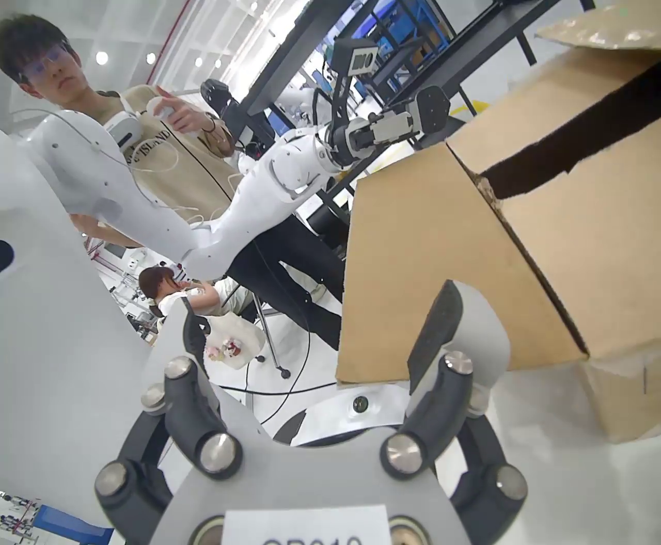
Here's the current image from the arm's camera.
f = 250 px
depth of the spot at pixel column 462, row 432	3 in
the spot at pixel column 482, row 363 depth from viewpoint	3 in
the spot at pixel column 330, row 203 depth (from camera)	32 in
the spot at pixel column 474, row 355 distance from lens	3 in
